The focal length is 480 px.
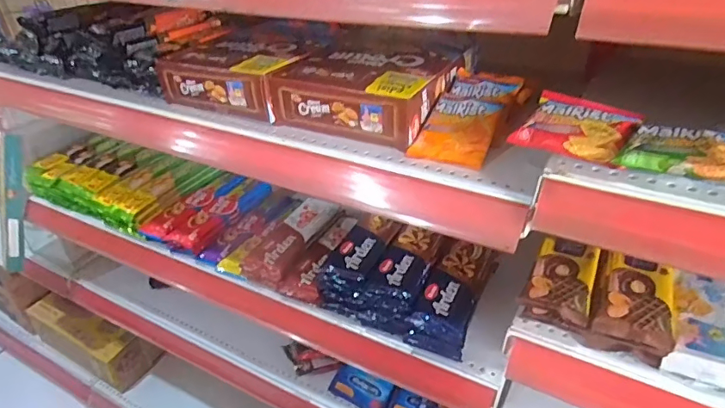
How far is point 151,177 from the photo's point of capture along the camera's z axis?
0.818 meters

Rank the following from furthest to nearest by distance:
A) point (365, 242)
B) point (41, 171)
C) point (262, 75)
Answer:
point (41, 171)
point (365, 242)
point (262, 75)

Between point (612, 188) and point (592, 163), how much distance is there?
2.5cm

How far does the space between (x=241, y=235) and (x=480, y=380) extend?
1.346 feet

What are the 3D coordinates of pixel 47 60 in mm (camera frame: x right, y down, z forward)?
(-449, -204, 690)

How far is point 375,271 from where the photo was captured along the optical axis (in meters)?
0.572

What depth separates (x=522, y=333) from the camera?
469 mm

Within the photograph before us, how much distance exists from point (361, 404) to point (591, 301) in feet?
1.382

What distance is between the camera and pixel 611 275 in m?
0.463

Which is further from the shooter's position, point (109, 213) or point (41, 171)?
point (41, 171)

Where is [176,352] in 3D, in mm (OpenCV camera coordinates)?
(-345, 275, 894)

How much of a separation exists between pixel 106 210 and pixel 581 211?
2.278ft

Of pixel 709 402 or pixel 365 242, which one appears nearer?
pixel 709 402

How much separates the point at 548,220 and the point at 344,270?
0.892ft

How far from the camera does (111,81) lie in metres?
0.636

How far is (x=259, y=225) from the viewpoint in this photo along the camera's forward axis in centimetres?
77.4

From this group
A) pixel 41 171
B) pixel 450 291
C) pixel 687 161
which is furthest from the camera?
pixel 41 171

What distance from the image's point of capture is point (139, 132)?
63.0cm

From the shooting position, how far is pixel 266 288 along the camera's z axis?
650 mm

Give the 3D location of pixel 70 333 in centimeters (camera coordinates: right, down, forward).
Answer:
(-69.8, 30.9, 115.5)

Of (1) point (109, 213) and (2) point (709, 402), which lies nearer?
(2) point (709, 402)

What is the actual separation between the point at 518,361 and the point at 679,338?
0.136 m

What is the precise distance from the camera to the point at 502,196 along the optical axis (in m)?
0.401
